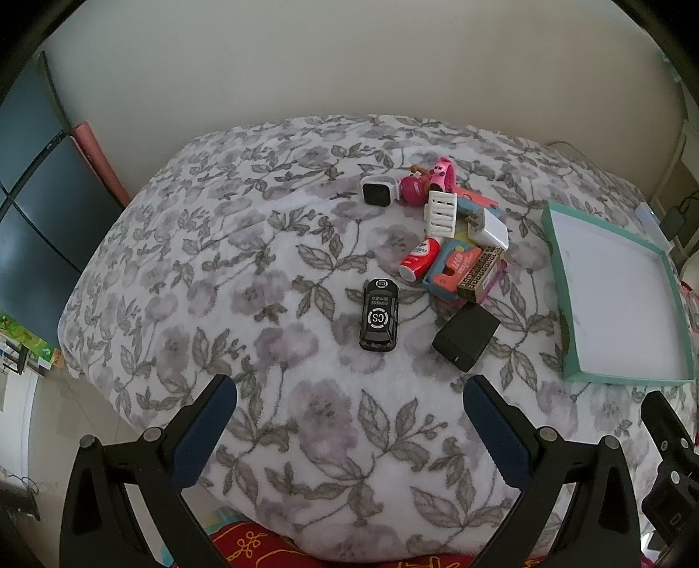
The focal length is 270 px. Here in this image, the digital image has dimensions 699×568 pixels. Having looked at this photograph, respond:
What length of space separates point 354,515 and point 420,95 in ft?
2.268

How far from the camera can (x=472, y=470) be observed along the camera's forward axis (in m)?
0.176

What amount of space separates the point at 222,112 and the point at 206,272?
59.8cm

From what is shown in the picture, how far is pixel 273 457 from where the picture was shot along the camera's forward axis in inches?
8.07

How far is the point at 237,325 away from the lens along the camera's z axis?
0.277 meters

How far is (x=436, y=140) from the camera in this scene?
16.06 inches

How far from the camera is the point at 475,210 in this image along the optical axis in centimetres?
27.5

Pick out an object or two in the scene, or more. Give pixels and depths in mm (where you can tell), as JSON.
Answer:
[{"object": "black charger block", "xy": [465, 336], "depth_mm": 209}, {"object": "dark cabinet", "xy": [30, 210]}, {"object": "white charger", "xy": [489, 226], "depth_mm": 252}, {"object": "black toy car", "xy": [378, 320], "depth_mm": 230}, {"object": "floral blanket", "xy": [271, 245], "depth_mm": 327}, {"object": "red tube", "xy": [419, 259], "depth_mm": 262}]

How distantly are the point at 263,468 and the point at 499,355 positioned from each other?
0.243 metres

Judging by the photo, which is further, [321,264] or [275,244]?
[275,244]

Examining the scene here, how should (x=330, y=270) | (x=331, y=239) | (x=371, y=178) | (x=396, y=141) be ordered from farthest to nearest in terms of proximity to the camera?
(x=396, y=141), (x=371, y=178), (x=331, y=239), (x=330, y=270)

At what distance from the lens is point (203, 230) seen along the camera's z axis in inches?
14.60

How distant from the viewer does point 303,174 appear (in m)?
0.399

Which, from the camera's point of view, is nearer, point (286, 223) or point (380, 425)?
point (380, 425)

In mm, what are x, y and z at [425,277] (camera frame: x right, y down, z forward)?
(77, -23, 259)

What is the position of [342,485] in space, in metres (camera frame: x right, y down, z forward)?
(-0.005, 0.155, 0.187)

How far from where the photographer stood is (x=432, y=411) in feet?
0.688

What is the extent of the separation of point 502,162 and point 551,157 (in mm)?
154
